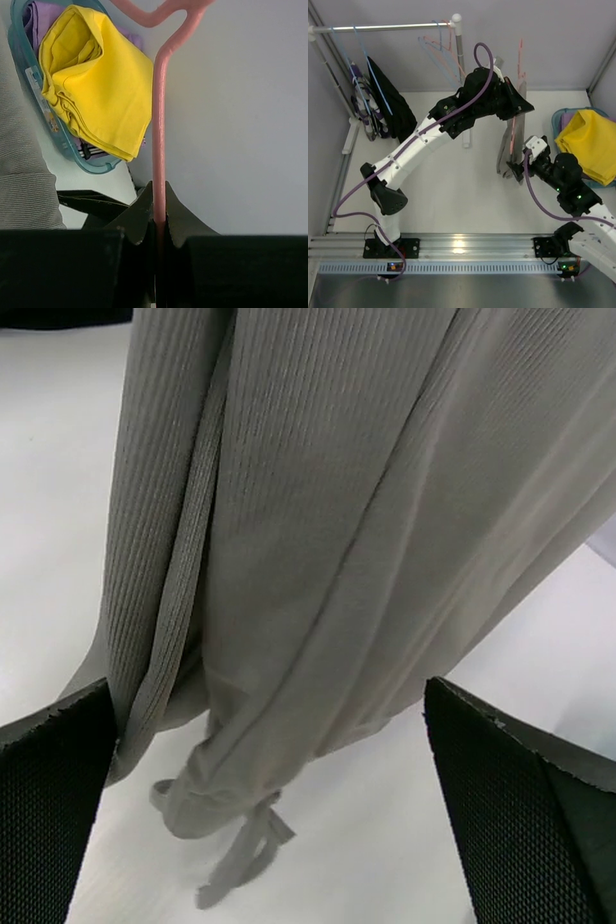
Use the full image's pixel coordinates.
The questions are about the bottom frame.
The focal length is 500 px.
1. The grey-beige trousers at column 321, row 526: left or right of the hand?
right
